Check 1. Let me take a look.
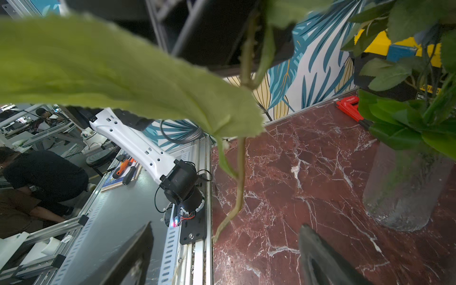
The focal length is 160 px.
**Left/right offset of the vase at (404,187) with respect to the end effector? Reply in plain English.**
Should be 25.7 cm right.

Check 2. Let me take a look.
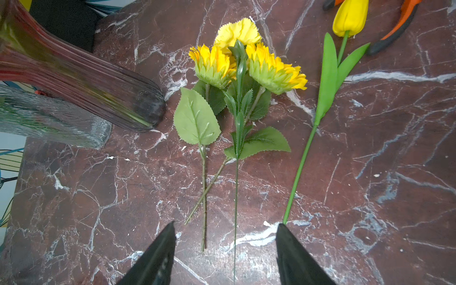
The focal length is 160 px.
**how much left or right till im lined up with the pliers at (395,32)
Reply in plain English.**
21.1 cm right, more or less.

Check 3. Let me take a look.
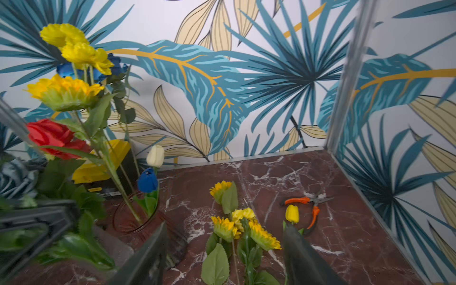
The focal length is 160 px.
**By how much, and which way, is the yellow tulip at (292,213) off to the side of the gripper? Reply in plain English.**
Around 19.7 cm right.

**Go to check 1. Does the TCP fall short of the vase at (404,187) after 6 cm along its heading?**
Yes.

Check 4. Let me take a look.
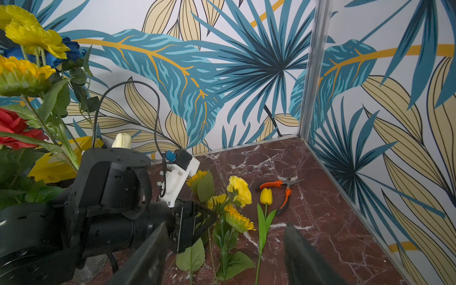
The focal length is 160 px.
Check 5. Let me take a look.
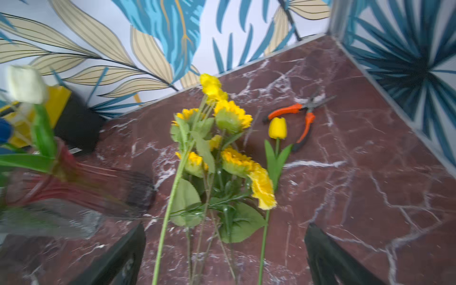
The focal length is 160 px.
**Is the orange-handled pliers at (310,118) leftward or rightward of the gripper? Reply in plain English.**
Looks like right.

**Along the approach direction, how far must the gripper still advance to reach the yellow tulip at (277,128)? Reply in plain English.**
About 25.8 cm, forward only.

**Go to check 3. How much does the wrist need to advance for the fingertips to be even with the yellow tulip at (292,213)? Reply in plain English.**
It's 26.7 cm.

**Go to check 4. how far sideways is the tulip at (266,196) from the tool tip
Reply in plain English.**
Close to 12.5 cm right.

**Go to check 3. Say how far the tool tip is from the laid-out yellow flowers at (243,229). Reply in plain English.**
40.8 cm, roughly.

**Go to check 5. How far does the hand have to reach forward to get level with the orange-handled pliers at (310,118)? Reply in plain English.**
Estimated 26.6 cm.

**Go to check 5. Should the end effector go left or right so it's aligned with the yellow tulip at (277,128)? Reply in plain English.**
For the yellow tulip at (277,128), it's right.

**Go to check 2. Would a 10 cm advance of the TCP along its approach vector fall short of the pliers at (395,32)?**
Yes.

